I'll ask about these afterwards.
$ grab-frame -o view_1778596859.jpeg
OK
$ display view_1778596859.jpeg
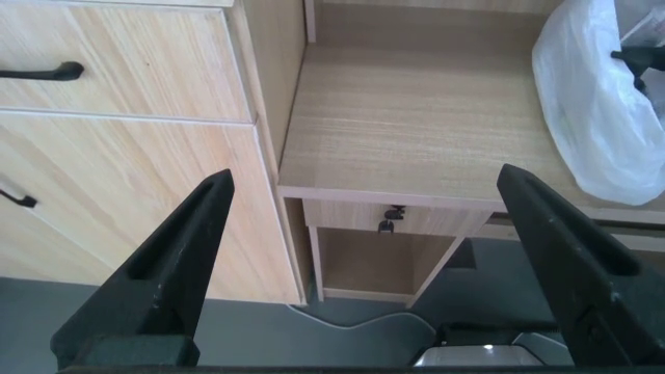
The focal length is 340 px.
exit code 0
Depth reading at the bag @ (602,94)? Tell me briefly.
Around 38.5 centimeters.
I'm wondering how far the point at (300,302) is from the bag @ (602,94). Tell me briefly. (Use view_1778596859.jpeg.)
It comes to 77.6 centimeters.
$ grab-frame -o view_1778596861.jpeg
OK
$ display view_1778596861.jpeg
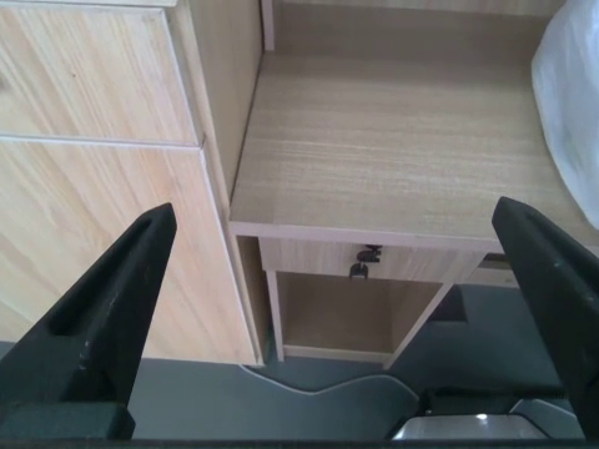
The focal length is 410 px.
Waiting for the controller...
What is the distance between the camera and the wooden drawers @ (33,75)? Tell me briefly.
Looks like 30.4 centimeters.
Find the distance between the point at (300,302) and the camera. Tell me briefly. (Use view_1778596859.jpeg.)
Maybe 92.8 centimeters.
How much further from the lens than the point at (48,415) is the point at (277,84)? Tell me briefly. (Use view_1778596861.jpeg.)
My estimate is 50.9 centimeters.
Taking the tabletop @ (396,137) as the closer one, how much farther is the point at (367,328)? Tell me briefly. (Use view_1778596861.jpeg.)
Something like 43.6 centimeters.
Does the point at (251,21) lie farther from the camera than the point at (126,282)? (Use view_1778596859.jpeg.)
yes
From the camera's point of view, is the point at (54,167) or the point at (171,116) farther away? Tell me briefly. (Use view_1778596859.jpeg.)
Probably the point at (54,167).
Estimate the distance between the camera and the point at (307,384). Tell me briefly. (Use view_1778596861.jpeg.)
It's 98.3 centimeters away.
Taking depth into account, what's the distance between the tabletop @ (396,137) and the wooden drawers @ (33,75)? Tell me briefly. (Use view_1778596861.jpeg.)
Straight line: 38.2 centimeters.
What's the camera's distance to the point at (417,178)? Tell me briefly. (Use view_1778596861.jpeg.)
Close to 48.4 centimeters.
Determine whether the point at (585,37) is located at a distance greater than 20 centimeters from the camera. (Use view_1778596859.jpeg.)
yes
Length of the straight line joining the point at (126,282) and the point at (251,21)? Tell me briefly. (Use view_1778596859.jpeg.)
About 27.4 centimeters.
